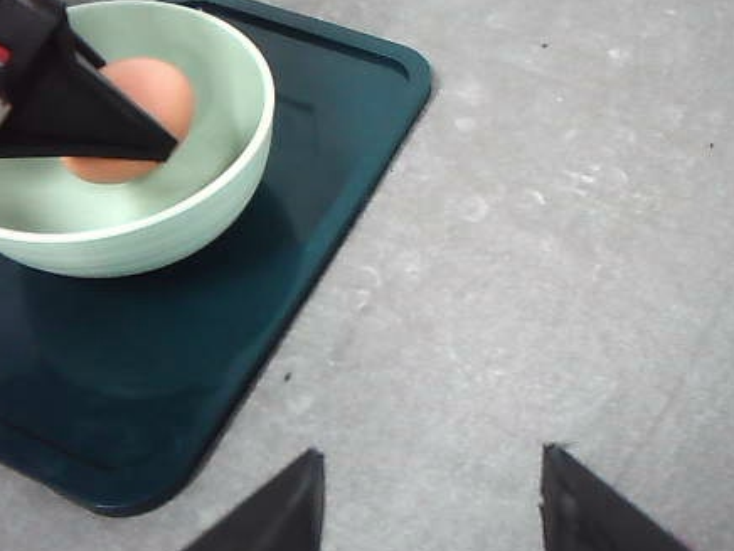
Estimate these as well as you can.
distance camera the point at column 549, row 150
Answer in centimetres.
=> 37.2 cm
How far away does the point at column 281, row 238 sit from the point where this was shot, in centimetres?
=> 34.1 cm
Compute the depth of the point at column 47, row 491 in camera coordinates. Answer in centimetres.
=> 28.3 cm
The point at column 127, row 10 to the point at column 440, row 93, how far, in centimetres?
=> 15.3 cm
